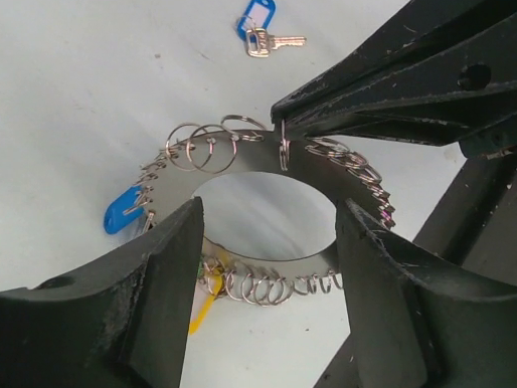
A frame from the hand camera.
Q: Were the photo printed and hung upside down on a wall, which of the blue tag at (120, 211) or the loose key at (275, 43) would be seen nearer the ceiling?
A: The blue tag
Q: Which of the blue tag at (120, 211) or the yellow tag at (205, 308) would come nearer the other if slid leftward in the camera's view?
A: The yellow tag
Q: Measuring horizontal pixel position from the image's left edge, is the loose key at (275, 43) farther from that edge than the blue tag at (120, 211)?
A: Yes
Q: To approach the yellow tag at (205, 308) from its side facing away from the gripper, should you come in from the right or left, in the camera's view?
A: Left
Q: Compared with the loose key at (275, 43), does the blue tag at (120, 211) have more room between it and the photo's top edge?
A: Yes
